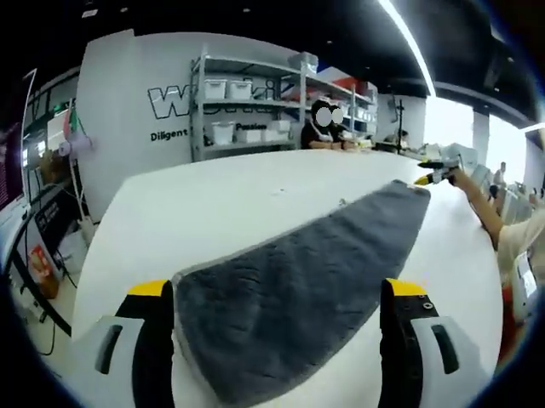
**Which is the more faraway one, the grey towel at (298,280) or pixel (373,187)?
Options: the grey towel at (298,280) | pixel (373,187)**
pixel (373,187)

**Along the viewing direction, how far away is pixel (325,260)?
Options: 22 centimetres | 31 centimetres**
22 centimetres

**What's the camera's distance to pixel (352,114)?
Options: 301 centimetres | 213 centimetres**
301 centimetres

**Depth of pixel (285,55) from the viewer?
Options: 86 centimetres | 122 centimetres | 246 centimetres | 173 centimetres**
246 centimetres

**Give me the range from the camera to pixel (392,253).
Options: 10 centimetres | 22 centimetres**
22 centimetres

